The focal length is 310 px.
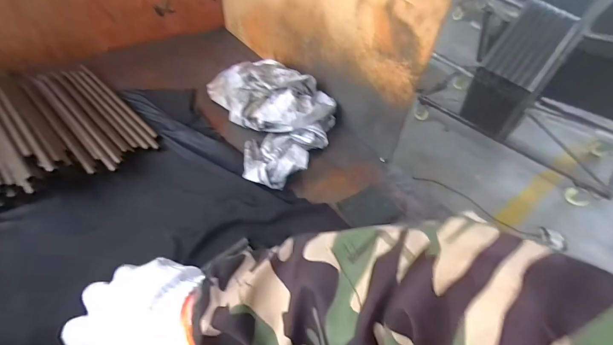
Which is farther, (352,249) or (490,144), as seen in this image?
(490,144)

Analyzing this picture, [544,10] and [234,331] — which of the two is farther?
[544,10]

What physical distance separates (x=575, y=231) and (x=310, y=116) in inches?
68.08

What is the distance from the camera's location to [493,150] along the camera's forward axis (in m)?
1.62

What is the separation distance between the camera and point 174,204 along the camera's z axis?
490 mm

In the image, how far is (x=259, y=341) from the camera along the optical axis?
0.742 feet

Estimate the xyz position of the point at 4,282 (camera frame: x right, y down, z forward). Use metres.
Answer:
(-0.396, 0.144, 0.401)

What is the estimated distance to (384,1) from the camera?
470 millimetres

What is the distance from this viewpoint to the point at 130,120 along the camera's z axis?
629 mm

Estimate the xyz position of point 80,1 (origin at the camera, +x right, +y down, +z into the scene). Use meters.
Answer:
(-0.532, -0.403, 0.720)

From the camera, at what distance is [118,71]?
75.1 cm

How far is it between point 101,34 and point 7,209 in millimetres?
504

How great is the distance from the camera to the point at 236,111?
0.64 metres

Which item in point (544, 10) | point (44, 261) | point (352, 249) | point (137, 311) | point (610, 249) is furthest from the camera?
point (610, 249)

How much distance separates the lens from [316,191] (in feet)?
1.79

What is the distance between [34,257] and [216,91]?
43.7 cm

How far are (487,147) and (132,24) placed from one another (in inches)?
66.12

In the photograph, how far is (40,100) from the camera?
620 mm

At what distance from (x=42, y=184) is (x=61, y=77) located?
1.241 ft

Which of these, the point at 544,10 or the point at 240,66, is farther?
the point at 544,10

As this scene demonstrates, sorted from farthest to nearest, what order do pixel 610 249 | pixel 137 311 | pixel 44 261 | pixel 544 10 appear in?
pixel 610 249 → pixel 544 10 → pixel 44 261 → pixel 137 311

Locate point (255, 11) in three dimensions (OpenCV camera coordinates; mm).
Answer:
(-127, -402, 766)

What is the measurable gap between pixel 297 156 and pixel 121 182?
29.7cm
